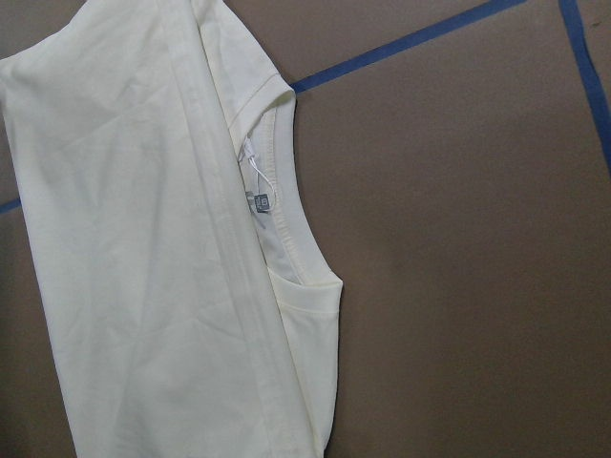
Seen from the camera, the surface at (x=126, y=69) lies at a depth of 44 cm.
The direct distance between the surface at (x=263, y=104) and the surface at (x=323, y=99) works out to 5 cm.
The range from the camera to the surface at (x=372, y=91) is 34 cm.
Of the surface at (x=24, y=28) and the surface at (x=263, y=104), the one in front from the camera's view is the surface at (x=263, y=104).
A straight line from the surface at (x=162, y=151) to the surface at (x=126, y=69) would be 10 cm long.
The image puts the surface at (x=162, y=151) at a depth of 42 cm.
